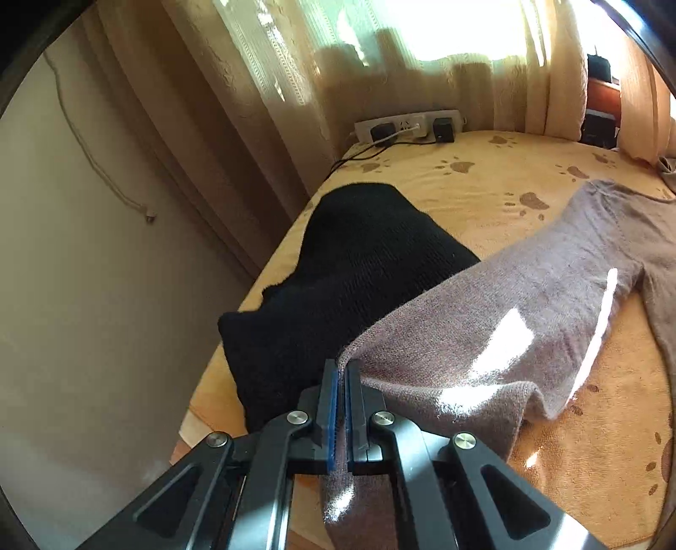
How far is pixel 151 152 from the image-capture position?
558 millimetres

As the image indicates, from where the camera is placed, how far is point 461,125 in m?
0.417

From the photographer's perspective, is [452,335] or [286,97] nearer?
[452,335]

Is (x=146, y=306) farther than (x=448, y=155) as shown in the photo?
Yes

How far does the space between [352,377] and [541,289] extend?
14.5 cm

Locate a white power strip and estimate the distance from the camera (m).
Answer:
(406, 125), 0.450 m

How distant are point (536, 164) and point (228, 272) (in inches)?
39.51

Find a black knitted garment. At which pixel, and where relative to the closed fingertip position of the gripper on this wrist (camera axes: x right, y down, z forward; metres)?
[359, 275], offset (0.015, -0.050, 0.059)

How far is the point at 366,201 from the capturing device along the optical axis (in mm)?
243

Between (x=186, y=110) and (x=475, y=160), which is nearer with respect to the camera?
(x=475, y=160)

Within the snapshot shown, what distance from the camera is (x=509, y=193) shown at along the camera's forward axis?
26.8 cm

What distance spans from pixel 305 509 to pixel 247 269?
3.092 feet

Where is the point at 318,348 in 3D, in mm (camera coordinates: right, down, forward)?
(-14, 33, 164)

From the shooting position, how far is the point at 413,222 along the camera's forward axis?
0.204m

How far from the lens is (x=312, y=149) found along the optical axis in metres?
0.535

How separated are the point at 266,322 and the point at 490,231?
24.0cm

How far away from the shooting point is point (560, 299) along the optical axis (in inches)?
5.26

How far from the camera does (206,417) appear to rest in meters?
0.221

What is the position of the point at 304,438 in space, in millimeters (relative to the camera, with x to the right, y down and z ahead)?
(-11, 44, 72)
